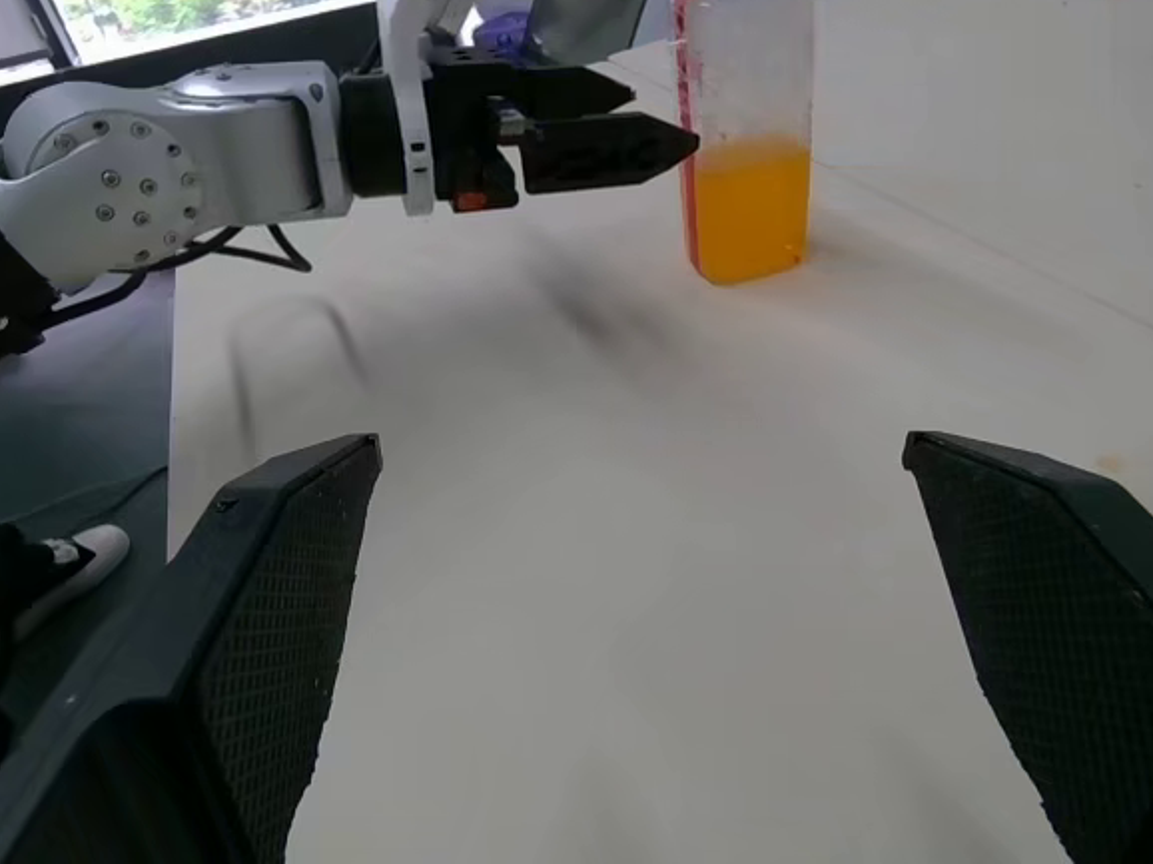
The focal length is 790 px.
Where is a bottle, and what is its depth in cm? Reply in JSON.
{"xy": [745, 14], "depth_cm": 29.5}
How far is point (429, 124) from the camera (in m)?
0.302
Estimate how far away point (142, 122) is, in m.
0.267
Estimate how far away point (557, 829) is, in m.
0.195
